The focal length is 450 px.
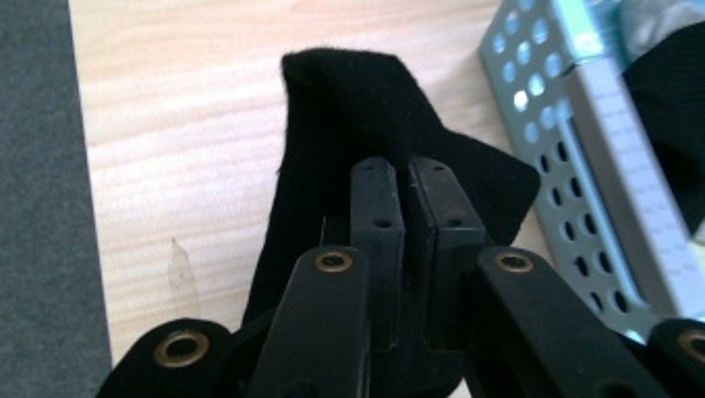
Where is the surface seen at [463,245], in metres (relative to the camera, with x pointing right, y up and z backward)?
(0.020, -0.009, -0.082)

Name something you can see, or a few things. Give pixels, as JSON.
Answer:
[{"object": "sock", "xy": [343, 144]}]

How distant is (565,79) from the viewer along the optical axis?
5.60 inches

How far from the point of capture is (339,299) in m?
0.07

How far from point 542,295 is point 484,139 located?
160 mm

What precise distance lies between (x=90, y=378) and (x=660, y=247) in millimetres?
864

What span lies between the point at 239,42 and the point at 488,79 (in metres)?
0.12

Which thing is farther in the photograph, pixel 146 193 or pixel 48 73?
pixel 48 73

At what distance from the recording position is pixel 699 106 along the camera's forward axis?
18.9 centimetres

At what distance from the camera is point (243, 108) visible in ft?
0.69

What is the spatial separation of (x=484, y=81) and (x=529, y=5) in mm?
53

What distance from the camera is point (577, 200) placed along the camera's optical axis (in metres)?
0.17

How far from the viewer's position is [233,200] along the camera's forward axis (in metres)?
0.20

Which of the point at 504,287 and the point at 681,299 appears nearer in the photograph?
the point at 504,287

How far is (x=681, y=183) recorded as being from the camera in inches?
7.05

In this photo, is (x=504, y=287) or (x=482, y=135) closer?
(x=504, y=287)

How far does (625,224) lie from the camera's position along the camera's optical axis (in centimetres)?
13.1

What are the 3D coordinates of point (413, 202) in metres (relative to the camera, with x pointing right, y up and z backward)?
(0.013, -0.001, -0.098)
